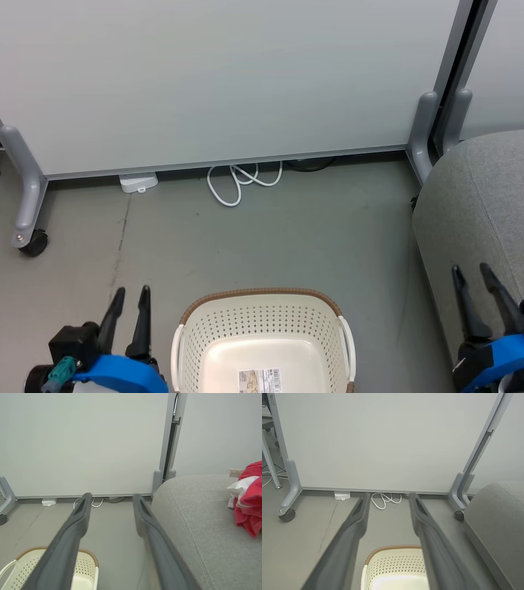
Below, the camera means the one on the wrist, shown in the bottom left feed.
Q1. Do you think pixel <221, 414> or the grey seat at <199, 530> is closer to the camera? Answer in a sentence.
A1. I'd say the grey seat at <199, 530>.

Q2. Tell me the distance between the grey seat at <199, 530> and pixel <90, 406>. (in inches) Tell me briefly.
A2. Just about 24.5 inches.

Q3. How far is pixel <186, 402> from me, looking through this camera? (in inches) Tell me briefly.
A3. 23.3 inches.

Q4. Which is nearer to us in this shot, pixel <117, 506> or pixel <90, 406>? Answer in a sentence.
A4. Pixel <90, 406> is nearer the lens.

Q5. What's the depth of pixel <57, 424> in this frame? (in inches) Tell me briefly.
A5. Approximately 23.3 inches.

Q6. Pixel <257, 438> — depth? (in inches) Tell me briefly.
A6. 27.5 inches, roughly.

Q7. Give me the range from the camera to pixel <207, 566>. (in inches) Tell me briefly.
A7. Maybe 9.4 inches.

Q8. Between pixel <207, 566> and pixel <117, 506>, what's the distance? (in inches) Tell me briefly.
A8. ~26.0 inches

